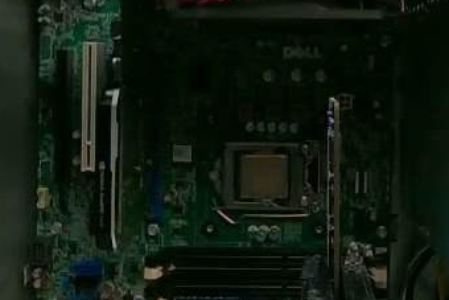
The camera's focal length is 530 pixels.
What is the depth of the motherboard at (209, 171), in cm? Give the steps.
True span ≈ 24.2 cm
Edges: (38, 164), (390, 180)
Span in pixels = sqrt((390 - 38)^2 + (180 - 164)^2) = 352 px
Distance from the camera = focal length * true span / span in pixels = 530 * 24.2 / 352 = 36.4 cm
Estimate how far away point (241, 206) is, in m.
0.36
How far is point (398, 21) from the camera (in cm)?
36.3
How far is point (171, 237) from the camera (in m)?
0.36
